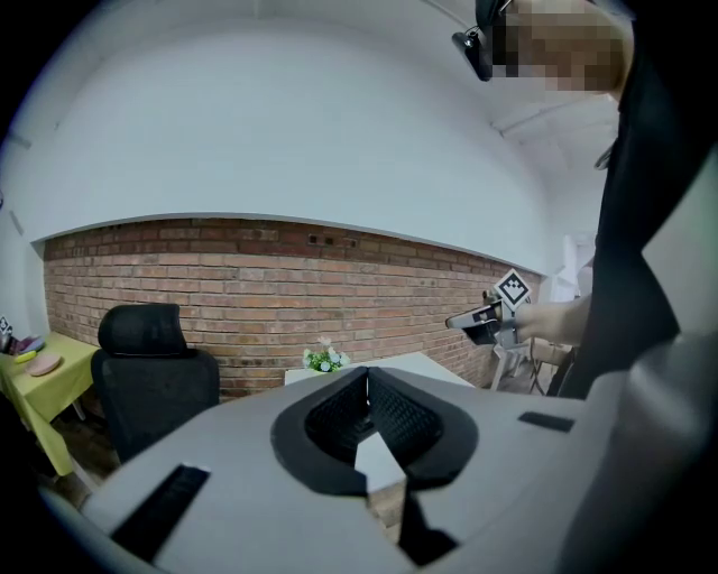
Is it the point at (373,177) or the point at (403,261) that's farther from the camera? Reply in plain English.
Between the point at (373,177) and the point at (403,261), the one lying at greater depth is the point at (403,261).
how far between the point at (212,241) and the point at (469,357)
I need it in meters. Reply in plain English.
The distance of the point at (212,241) from the point at (469,357) is about 1.947 m.
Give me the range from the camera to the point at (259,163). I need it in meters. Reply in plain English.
As far as I can tell, the point at (259,163) is 0.498 m from the camera.
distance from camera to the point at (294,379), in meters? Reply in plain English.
The distance from the camera to the point at (294,379) comes out to 0.680 m.
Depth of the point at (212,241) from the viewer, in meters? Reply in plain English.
The point at (212,241) has a depth from the camera of 0.583 m.
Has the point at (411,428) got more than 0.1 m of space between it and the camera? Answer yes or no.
no
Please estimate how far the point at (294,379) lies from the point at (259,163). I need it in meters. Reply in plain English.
Measured in 3D, the distance from the point at (294,379) to the point at (259,163) is 0.914 m.
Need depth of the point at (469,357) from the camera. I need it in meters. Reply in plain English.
As far as I can tell, the point at (469,357) is 1.298 m from the camera.
